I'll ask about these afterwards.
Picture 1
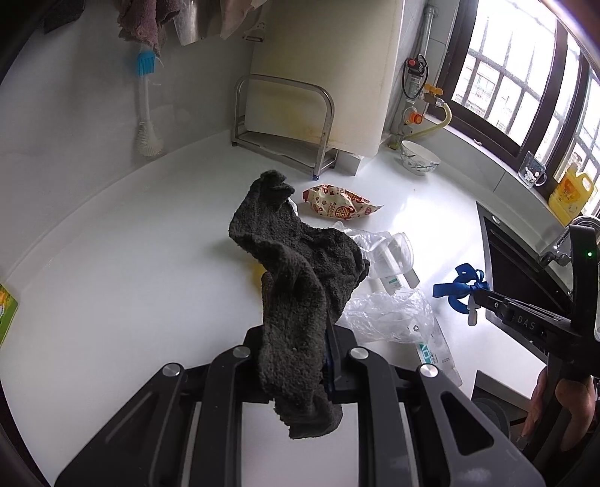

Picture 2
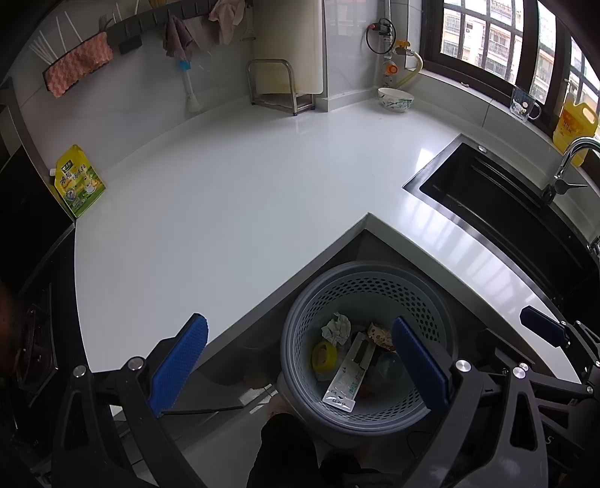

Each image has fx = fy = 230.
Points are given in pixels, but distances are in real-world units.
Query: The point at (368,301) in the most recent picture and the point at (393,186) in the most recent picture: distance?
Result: around 8.8 inches
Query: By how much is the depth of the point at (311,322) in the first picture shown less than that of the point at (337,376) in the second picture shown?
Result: 11.0 inches
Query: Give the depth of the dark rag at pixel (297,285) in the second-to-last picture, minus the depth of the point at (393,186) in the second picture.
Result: -10.4 inches
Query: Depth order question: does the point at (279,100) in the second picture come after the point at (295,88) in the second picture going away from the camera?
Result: yes
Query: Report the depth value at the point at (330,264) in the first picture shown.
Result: around 5.0 inches
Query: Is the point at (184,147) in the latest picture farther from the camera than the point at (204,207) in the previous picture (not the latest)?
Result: yes
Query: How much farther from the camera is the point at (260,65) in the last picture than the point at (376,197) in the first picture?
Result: 3.8 inches
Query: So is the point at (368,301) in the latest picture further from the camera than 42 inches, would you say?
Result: no
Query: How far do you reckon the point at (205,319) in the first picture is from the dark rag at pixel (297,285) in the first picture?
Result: around 6.1 inches
